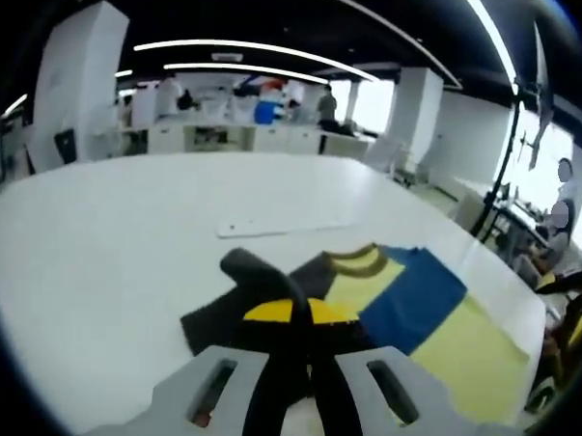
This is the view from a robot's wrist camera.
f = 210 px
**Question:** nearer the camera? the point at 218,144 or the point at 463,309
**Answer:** The point at 463,309

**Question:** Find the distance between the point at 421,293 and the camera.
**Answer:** 0.272 m

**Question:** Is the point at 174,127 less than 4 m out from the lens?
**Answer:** Yes

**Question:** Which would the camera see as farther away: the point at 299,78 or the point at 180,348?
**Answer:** The point at 299,78

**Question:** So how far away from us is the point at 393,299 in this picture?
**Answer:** 0.261 m

